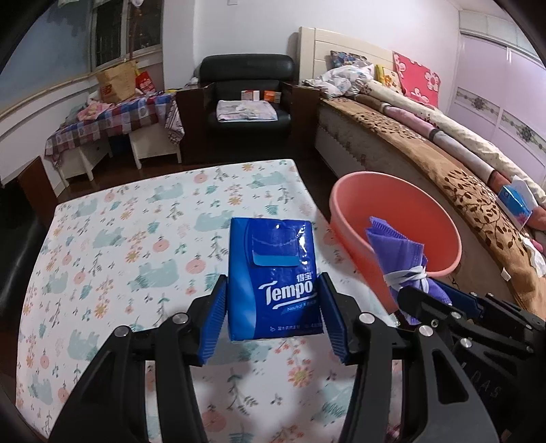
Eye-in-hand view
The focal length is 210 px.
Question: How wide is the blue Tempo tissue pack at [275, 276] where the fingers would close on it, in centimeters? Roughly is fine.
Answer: 5

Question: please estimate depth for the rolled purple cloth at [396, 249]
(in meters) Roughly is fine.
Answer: 0.14

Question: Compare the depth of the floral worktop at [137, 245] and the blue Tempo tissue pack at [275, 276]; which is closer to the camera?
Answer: blue Tempo tissue pack

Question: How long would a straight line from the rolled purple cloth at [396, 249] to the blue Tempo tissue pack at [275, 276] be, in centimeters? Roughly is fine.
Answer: 9

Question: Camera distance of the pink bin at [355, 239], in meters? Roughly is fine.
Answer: 0.22

